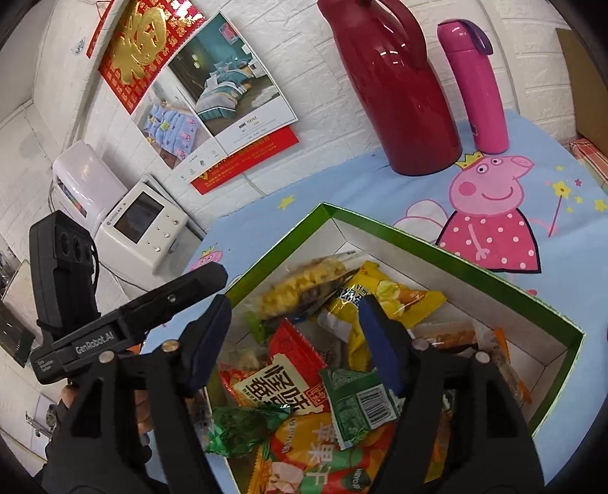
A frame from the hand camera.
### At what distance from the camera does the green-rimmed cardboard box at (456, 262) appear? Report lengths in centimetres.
12.3

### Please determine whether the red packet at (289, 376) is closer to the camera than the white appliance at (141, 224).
Yes.

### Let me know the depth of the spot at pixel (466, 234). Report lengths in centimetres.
19.5

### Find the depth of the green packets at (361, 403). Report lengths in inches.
3.8

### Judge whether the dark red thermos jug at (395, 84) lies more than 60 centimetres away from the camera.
No.

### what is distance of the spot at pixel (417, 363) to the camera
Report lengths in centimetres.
6.4

